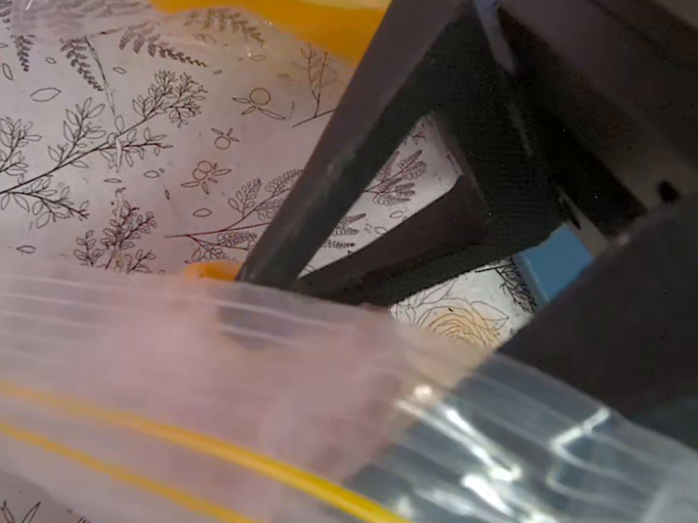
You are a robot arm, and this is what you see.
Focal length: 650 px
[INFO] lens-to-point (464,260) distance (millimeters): 149
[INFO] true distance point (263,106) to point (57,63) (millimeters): 81
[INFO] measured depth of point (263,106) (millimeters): 263
